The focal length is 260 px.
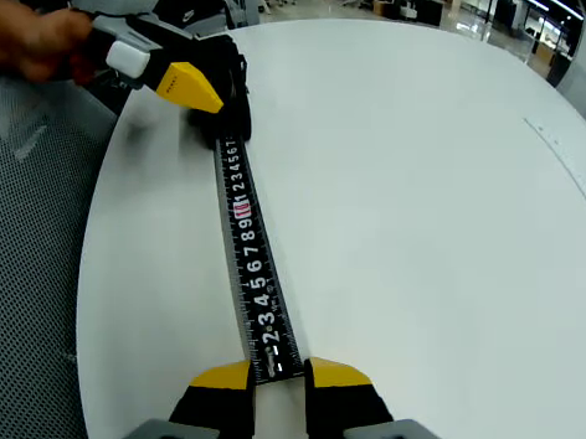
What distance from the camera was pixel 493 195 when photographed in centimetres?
18.5

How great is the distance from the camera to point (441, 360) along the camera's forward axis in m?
0.119

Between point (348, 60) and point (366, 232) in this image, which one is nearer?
point (366, 232)

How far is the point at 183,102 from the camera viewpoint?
160 mm

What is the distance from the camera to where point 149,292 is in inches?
5.79

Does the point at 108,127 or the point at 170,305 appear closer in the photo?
the point at 170,305

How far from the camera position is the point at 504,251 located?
6.12 inches

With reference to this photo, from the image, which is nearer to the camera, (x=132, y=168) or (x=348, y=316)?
(x=348, y=316)

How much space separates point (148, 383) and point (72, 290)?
0.121 metres

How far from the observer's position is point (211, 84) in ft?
0.572

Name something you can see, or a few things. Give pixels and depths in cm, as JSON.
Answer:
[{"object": "blade", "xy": [251, 266], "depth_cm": 14.2}]

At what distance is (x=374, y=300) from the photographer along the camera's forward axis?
0.142 m

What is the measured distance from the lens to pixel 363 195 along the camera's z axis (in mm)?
184

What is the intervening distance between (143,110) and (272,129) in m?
0.186

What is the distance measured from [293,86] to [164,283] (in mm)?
247

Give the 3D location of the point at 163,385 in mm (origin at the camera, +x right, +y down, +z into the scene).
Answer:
(-74, 94, 115)

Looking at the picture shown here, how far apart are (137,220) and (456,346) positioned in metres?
0.240

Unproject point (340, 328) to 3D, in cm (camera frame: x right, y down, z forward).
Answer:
(2.7, 5.9, 13.4)
